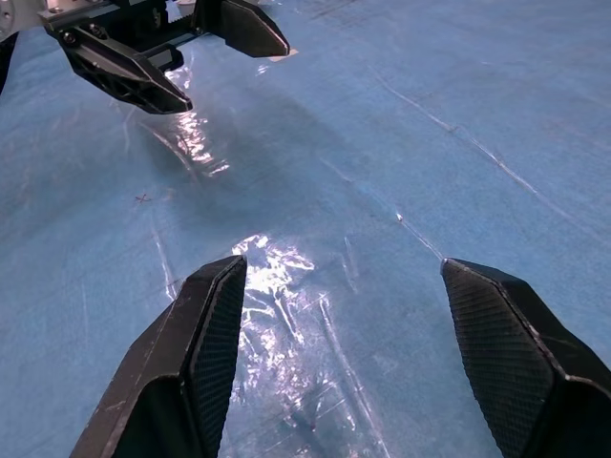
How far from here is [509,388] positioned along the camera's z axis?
72mm

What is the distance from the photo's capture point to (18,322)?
0.649ft

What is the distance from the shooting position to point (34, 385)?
0.171 m

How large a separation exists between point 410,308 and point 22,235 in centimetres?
25.2

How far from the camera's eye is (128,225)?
0.748ft

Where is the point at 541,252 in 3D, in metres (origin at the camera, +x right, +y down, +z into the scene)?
(0.099, 0.009, 0.152)

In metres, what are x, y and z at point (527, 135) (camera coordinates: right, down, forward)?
(0.121, -0.051, 0.197)

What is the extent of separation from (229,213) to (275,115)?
9.4cm

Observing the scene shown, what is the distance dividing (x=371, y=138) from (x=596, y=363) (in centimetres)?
18.1

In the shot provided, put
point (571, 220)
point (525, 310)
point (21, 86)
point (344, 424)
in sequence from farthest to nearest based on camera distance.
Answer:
point (21, 86), point (571, 220), point (344, 424), point (525, 310)

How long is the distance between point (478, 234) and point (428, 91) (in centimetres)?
12.2

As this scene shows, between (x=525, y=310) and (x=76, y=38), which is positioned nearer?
(x=525, y=310)

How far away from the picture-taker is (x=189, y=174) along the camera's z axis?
24.7 centimetres

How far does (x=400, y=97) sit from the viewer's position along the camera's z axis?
24.7 cm

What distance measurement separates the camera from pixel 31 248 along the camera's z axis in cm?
23.8

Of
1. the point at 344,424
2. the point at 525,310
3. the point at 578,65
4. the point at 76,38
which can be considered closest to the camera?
the point at 525,310

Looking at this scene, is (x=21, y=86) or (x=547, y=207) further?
(x=21, y=86)

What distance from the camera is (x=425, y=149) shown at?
0.208 metres

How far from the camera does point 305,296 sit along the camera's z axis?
0.166 meters

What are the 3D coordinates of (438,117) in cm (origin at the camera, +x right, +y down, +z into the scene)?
(8.4, -6.7, 22.4)

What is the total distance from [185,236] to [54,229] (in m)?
0.103

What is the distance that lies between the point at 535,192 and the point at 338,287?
0.102 m

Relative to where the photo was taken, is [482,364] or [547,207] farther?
[547,207]
